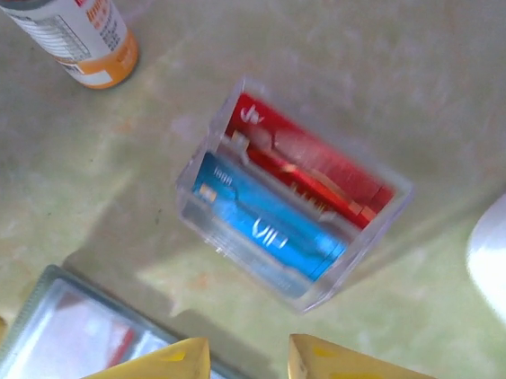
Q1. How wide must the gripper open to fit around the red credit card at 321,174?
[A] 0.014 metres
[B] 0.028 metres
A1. [B] 0.028 metres

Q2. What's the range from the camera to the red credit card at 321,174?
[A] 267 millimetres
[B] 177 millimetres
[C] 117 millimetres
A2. [B] 177 millimetres

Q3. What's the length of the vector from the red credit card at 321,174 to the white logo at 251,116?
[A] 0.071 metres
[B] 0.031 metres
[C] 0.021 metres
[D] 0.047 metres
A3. [D] 0.047 metres

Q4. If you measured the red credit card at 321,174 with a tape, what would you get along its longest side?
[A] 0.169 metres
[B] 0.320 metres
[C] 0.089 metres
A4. [C] 0.089 metres

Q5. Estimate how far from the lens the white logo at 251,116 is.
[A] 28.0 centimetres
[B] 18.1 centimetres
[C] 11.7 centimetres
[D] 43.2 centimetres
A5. [B] 18.1 centimetres

